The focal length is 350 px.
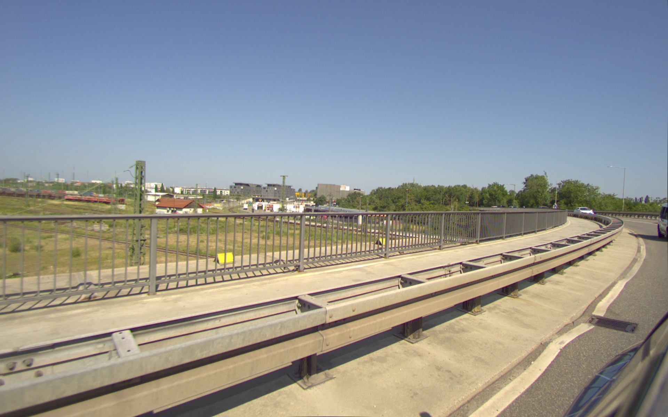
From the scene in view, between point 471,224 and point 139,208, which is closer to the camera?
point 471,224

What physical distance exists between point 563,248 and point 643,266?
152 inches

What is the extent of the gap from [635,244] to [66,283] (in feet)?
143

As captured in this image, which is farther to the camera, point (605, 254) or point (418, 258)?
point (605, 254)

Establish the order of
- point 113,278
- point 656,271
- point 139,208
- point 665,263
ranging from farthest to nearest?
point 113,278 > point 139,208 > point 665,263 > point 656,271

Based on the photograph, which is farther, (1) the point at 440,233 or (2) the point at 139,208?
(2) the point at 139,208

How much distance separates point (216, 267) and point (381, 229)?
40.8 m

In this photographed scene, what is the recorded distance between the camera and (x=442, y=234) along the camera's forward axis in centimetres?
911

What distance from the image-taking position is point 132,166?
63.8 ft

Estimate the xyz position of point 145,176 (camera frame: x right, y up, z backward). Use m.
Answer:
(-10.69, 1.59, -20.07)

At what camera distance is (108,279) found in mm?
36471

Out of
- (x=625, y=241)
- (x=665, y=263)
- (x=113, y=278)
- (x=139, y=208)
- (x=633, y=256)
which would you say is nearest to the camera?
(x=665, y=263)

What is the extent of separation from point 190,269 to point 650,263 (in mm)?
42116

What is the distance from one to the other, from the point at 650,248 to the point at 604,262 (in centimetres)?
656

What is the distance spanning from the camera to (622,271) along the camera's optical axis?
7.68 m

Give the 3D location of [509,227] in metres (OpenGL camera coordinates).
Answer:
(6.64, -0.80, -12.72)

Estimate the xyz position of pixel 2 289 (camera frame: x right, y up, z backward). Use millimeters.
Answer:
(-27073, -6765, -28630)

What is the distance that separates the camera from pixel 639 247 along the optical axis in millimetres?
12671

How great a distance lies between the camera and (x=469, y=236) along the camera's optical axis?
10.2 meters

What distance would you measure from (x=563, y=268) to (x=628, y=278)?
1330mm

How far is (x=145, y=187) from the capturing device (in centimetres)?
2026

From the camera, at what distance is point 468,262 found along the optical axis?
753cm

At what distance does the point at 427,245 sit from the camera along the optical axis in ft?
32.1
